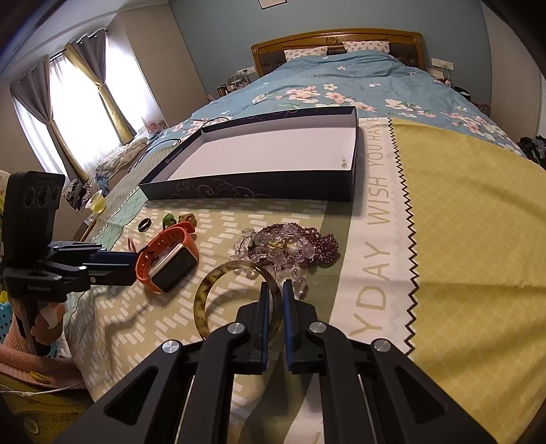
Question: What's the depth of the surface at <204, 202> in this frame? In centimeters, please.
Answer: 23 cm

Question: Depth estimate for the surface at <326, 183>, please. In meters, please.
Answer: 0.17 m

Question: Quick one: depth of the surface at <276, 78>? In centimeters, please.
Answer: 128 cm

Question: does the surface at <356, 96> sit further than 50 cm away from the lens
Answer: yes

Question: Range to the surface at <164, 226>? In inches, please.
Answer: 9 in

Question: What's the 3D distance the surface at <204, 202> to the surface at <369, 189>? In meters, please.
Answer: 0.18 m

